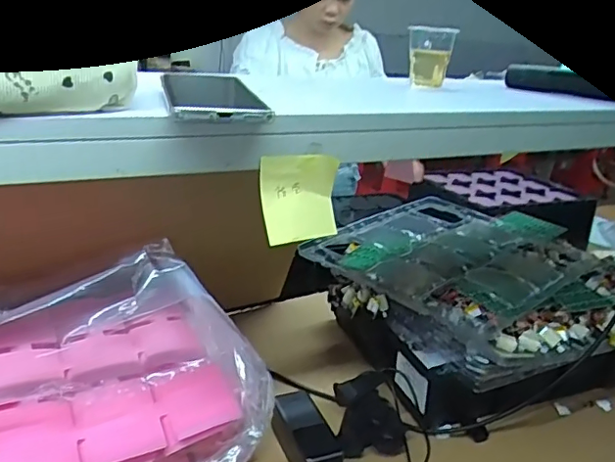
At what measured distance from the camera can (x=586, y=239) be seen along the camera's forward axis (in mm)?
1400

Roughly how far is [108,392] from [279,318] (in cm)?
48.4

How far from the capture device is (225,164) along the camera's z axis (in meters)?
0.450

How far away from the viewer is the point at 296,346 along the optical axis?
98.3cm

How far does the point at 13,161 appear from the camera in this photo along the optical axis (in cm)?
38.4

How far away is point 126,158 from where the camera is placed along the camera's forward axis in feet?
1.348

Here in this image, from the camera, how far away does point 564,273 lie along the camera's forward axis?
845 millimetres

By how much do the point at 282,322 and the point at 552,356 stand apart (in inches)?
19.15

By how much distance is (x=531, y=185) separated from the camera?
1.470 meters

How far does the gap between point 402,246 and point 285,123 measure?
50.1 centimetres

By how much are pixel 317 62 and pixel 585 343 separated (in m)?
0.952

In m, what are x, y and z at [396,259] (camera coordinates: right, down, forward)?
(0.138, 0.045, 0.863)

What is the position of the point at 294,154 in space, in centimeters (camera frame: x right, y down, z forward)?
(-1.1, -6.5, 47.0)

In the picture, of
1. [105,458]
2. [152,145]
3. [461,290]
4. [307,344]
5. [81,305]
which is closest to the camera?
[152,145]

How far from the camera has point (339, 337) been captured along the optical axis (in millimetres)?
969

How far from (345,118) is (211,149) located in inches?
4.90

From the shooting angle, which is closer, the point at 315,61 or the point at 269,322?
the point at 269,322

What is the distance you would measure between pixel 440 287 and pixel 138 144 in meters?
0.502

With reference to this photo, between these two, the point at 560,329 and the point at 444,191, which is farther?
the point at 444,191

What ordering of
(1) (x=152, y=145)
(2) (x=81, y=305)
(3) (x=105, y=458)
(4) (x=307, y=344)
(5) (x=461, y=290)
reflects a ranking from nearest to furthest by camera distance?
(1) (x=152, y=145)
(3) (x=105, y=458)
(2) (x=81, y=305)
(5) (x=461, y=290)
(4) (x=307, y=344)

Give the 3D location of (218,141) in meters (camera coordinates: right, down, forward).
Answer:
(-0.070, -0.071, 0.438)

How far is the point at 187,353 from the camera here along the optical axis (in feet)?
2.191

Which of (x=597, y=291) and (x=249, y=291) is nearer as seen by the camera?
(x=597, y=291)
